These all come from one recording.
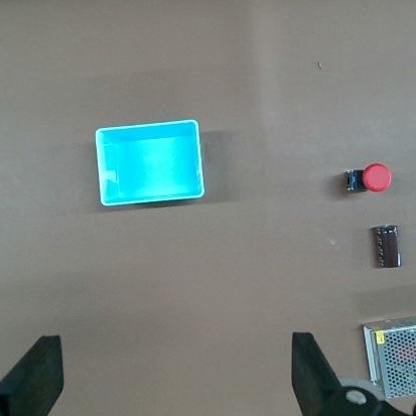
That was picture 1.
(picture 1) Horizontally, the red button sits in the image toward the right.
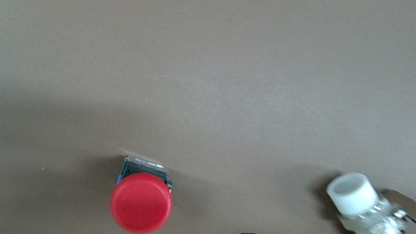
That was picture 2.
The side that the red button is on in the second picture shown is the left.
